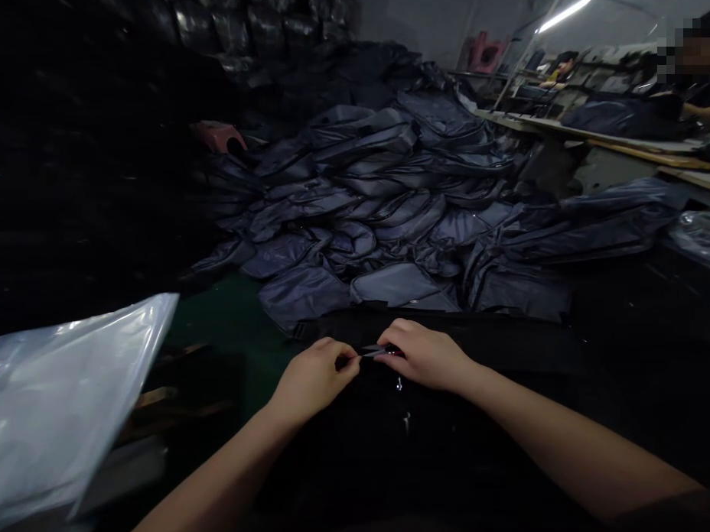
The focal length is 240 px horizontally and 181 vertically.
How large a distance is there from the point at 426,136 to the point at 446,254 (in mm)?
719

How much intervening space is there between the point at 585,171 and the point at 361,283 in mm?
1173

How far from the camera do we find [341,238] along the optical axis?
1.181m

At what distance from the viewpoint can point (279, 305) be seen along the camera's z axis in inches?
37.19

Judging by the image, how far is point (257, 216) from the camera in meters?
1.393

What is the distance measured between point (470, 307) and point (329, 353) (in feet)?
2.706

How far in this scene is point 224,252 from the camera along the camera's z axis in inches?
46.51

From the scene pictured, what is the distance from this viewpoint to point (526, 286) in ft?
2.947

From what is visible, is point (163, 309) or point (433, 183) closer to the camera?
point (163, 309)

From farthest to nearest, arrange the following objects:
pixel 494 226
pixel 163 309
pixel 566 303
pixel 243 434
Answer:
pixel 494 226 > pixel 566 303 > pixel 163 309 > pixel 243 434

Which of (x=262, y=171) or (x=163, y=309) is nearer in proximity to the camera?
(x=163, y=309)

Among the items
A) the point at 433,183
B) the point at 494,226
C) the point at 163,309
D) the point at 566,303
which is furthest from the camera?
the point at 433,183

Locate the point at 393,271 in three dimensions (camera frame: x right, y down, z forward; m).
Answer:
(0.159, 0.030, 0.978)

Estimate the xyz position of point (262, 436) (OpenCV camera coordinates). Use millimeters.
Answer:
(-88, 218, 239)

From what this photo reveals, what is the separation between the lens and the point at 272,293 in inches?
39.62

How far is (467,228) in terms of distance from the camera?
3.617 feet

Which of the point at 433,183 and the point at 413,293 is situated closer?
the point at 413,293

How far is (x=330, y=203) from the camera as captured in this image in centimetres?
114.2

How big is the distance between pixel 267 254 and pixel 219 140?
4.215 feet

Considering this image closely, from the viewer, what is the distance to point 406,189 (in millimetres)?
1088

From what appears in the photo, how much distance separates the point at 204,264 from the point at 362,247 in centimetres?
69.7

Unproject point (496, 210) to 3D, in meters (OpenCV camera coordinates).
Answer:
(0.696, -0.361, 1.129)

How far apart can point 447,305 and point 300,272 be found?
636 mm
